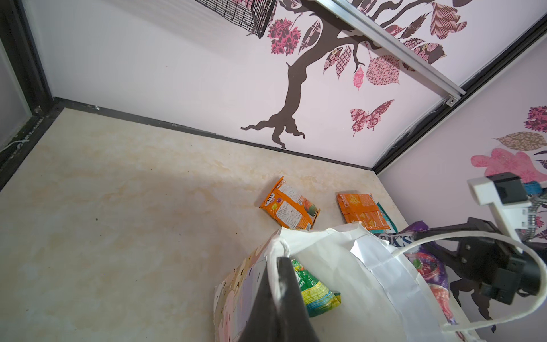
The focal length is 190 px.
Depth to the spot at pixel <140, 149>, please.
Options: 3554mm | 1784mm | 896mm | 450mm
450mm
Looking at this photo, what's the depth of the spot at pixel <83, 36>?
Options: 704mm | 115mm | 385mm | 211mm
385mm
Find the real distance, not the image one, between the spot at pixel <223, 88> and the spot at pixel <140, 149>.
Options: 124mm | 252mm
252mm
How far is the spot at pixel <337, 155> to the spot at pixel <390, 300>?
Options: 682mm | 313mm
682mm
Between the spot at pixel <83, 36> and the spot at pixel <228, 39>, what's the distance?
Options: 286mm | 575mm | 815mm | 405mm
286mm
what is distance of the spot at pixel <223, 88> to the camera
Options: 532mm | 292mm
532mm
Tell me if the spot at pixel <390, 300> is beyond 100mm from the camera.
Options: No | Yes
Yes
